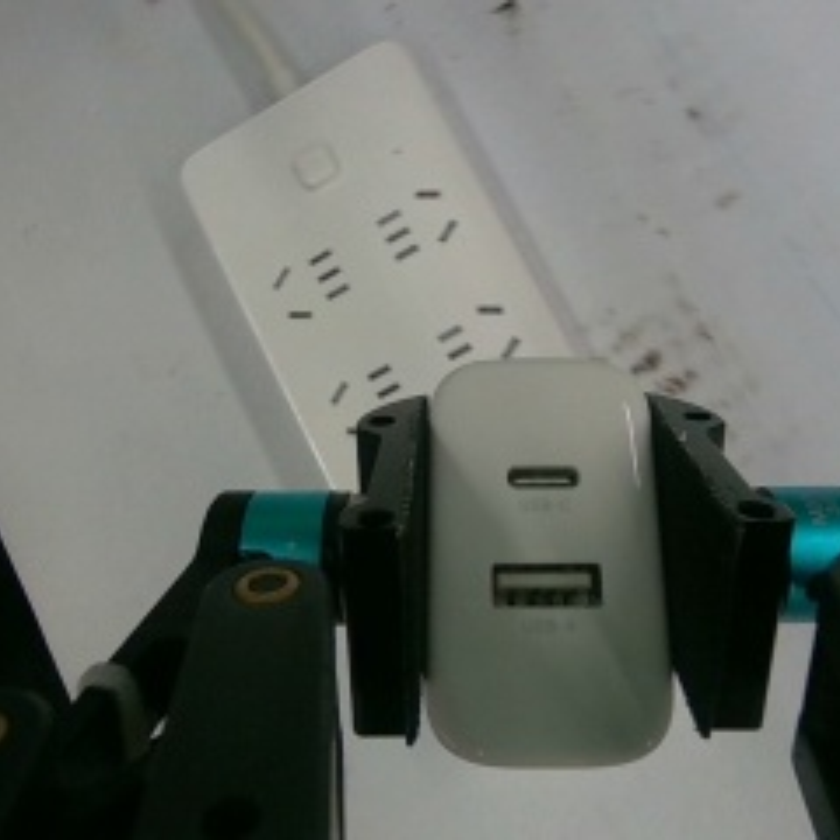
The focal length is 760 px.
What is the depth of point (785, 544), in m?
0.078
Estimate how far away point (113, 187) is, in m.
0.286
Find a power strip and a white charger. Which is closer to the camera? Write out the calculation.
Power strip: pixel (358, 236), depth ≈ 24.0 cm
White charger: pixel (551, 659), depth ≈ 9.4 cm
Depths: 9.4 < 24.0
Answer: white charger
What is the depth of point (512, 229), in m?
0.262
